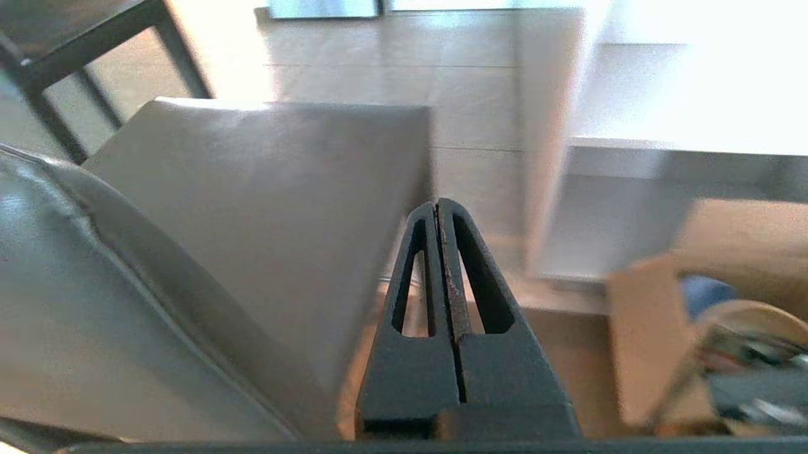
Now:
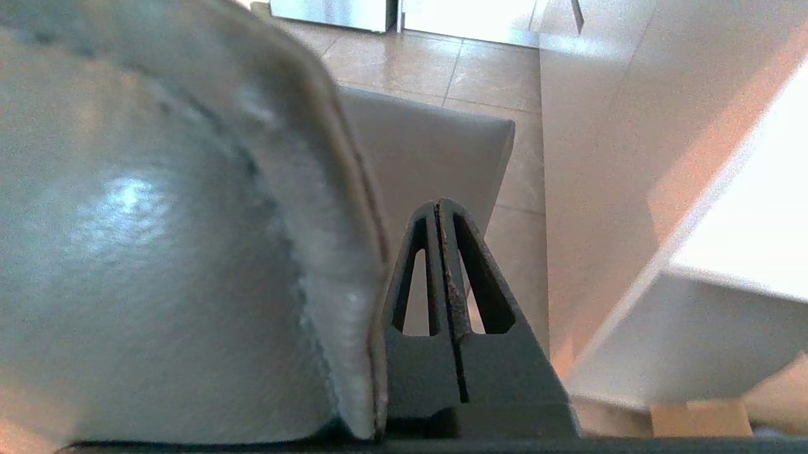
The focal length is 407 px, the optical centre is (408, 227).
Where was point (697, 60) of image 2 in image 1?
out of view
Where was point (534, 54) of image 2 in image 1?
[514, 15]
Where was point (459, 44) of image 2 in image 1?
[445, 16]
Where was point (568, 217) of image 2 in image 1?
[534, 142]
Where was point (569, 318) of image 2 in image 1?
[534, 217]
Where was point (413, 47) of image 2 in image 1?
[402, 26]
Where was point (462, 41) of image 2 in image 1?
[448, 14]
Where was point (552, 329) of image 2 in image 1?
[528, 234]
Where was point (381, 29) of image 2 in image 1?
[371, 14]
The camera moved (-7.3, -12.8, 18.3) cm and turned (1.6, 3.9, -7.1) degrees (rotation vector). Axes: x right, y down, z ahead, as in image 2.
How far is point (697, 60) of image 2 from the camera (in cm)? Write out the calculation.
Same point in image 1: out of view, so can't triangulate
Estimated depth ≈ 45.3 cm
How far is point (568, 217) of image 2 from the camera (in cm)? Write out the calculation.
Same point in image 1: (534, 142)
Lens distortion: small
Corrected for the turn = (534, 142) rotated by (-1.6, -3.9, 7.1) degrees = (512, 169)
Shift in x = 512 - 568 = -56 px
Pixels from centre = 512 - 408 = 104 px
Depth = (focal length × move right - pixels from centre × move ahead) / shift = (407 × (-7.3) - 104 × 18.3) / (-56) = (-2971.1 - 1903.2) / (-56) = -4874.3 / (-56) = 87.0 cm
